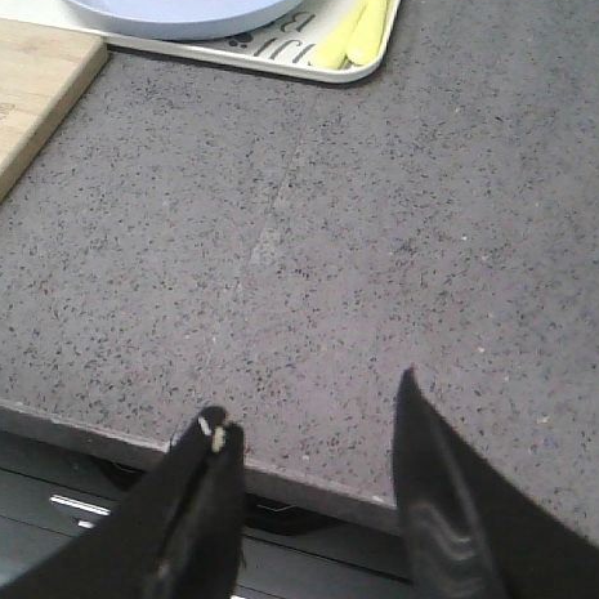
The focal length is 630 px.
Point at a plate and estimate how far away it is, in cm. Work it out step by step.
Position in the image: (165, 22)
Edges: (74, 10), (290, 10)
Apparent size = 290 - 74 = 216 px
Actual size ≈ 15.4 cm
Depth = focal length * actual size / apparent size = 630 * 15.4 / 216 = 44.9 cm
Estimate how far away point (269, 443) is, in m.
0.292
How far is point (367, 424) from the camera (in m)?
0.298
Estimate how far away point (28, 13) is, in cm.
49.0
